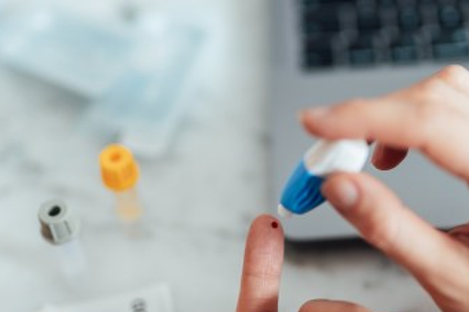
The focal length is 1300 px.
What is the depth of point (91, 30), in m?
0.655
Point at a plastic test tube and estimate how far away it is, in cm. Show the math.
Pixel: (63, 238)
Edge pixels: (50, 201), (79, 281)
Size in the image = √((79 − 50)² + (281 − 201)²) = 85 px
True size ≈ 3.6 cm
Distance = focal length × true size / size in the image = 1300 × 3.6 / 85 = 55.1 cm
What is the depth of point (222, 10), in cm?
68.8
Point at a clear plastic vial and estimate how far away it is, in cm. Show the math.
Pixel: (121, 182)
Edge pixels: (112, 145), (132, 223)
Size in the image = √((132 − 112)² + (223 − 145)²) = 81 px
True size ≈ 3.4 cm
Distance = focal length × true size / size in the image = 1300 × 3.4 / 81 = 54.6 cm
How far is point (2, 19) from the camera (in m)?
0.668
